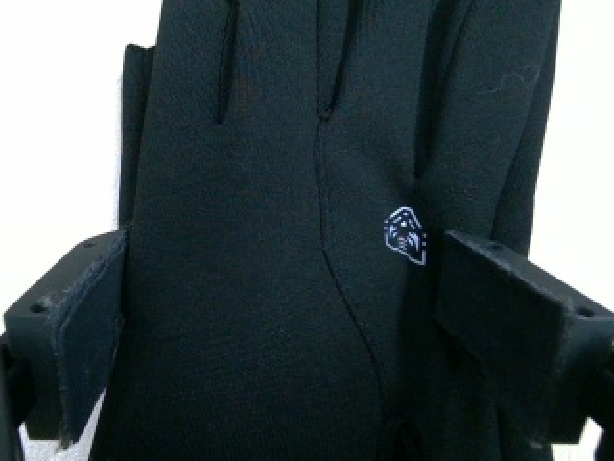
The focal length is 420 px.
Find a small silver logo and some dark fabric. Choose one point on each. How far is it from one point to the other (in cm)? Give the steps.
Small silver logo: at (407, 237), depth ≈ 10.4 cm
Dark fabric: at (344, 120), depth ≈ 10.9 cm
Gap in the image plane ≈ 3.4 cm
Depth gap = 10.9 - 10.4 = 0.5 cm
Straight-line distance = sqrt(gap in the image plane^2 + depth gap^2) = sqrt(3.4^2 + 0.5^2) = 3.4 cm
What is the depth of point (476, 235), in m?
0.100
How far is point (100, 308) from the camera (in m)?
0.083
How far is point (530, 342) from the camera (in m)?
0.073
